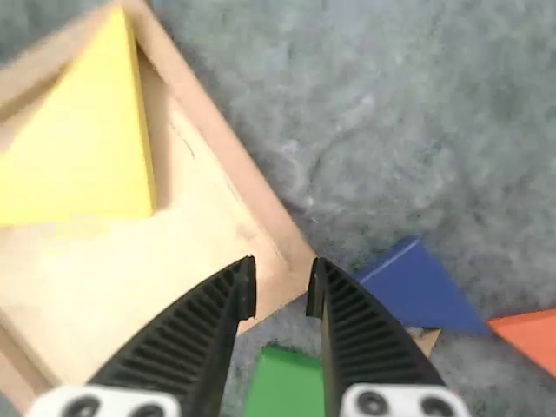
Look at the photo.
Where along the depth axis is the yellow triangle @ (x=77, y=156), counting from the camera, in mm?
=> 134
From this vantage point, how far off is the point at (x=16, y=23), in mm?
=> 135
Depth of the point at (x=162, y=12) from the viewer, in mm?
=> 137
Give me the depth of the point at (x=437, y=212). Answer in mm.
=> 151
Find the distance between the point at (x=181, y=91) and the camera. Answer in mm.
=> 133
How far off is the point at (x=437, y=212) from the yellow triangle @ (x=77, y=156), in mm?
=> 132
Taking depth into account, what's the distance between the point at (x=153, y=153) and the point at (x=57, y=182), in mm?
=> 33
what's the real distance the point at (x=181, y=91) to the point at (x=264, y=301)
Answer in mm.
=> 81
